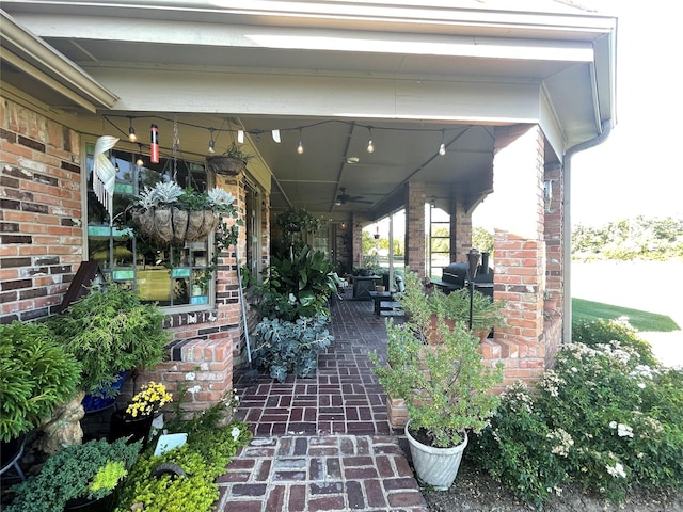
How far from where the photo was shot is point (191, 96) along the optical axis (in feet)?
6.94

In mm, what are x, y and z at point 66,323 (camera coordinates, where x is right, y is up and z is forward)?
(-1604, -395, 1759)

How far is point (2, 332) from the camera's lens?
4.36 ft

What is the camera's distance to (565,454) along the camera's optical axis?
1723mm

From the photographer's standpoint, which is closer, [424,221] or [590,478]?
[590,478]

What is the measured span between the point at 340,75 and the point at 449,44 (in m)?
0.74

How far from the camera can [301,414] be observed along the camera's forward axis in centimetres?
237

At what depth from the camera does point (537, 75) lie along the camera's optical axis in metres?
2.22

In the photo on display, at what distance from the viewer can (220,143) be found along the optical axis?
303 cm

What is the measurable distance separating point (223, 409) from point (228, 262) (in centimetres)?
141

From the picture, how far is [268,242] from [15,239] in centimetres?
361

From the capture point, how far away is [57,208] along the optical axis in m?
2.10

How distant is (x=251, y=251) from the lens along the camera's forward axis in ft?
14.7

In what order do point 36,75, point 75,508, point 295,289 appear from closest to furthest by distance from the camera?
1. point 75,508
2. point 36,75
3. point 295,289

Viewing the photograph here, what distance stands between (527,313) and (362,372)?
5.48ft

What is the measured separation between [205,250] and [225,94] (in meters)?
1.47

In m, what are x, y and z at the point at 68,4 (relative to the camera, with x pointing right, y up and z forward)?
(-1.56, 1.44, 1.73)

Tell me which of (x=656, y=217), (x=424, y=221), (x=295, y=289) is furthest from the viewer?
(x=656, y=217)

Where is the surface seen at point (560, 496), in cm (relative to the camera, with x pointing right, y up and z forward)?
(127, -139, 174)

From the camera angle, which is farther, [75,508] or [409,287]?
[409,287]

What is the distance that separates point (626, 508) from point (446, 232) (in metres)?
7.76

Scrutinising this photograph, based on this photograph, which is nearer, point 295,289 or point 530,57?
point 530,57

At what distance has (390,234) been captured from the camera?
7.83m
